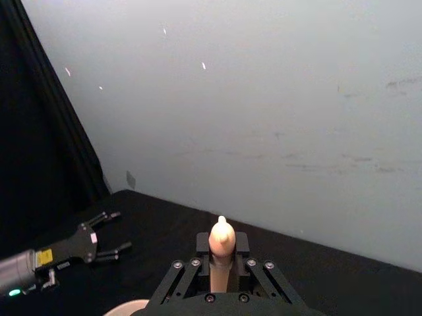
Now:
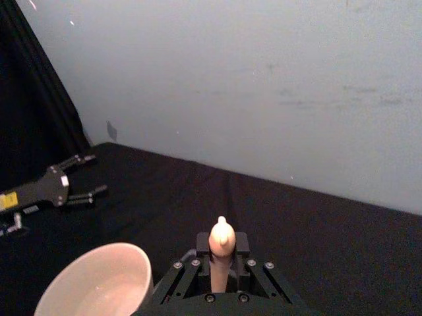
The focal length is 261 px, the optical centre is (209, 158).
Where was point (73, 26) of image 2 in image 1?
[101, 90]
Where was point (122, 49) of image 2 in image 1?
[144, 112]
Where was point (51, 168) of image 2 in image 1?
[82, 225]
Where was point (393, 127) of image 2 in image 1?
[390, 191]
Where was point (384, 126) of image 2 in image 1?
[382, 190]
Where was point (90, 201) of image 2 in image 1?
[116, 257]
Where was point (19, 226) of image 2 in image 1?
[53, 282]
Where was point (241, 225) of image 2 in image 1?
hidden
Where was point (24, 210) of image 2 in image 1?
[57, 266]
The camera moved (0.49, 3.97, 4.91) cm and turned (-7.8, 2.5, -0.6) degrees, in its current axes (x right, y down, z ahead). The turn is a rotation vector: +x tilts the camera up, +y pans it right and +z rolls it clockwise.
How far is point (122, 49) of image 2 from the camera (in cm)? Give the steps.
In image 1: (144, 112)
Lens distortion: small
Corrected for the turn = (144, 112) rotated by (7.8, -2.5, 0.6) degrees = (130, 73)
Parallax in y = 73 - 49 = 24 px
Pixels from centre = 73 - 158 = -85 px
Depth = (focal length · move down - pixels from centre · move ahead) / parallax = (261 · 3.97 - (-85) · 4.91) / 24 = (1036.17 - (-417.35)) / 24 = 1453.52 / 24 = 60.6 cm
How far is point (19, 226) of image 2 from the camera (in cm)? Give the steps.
In image 1: (53, 282)
Lens distortion: small
Corrected for the turn = (53, 282) rotated by (7.8, -2.5, 0.6) degrees = (45, 242)
Parallax in x = 45 - 19 = 26 px
Pixels from centre = 45 - 209 = -164 px
Depth = (focal length · move right - pixels from centre · move ahead) / parallax = (261 · 0.49 - (-164) · 4.91) / 26 = (127.89 - (-805.24)) / 26 = 933.13 / 26 = 35.9 cm
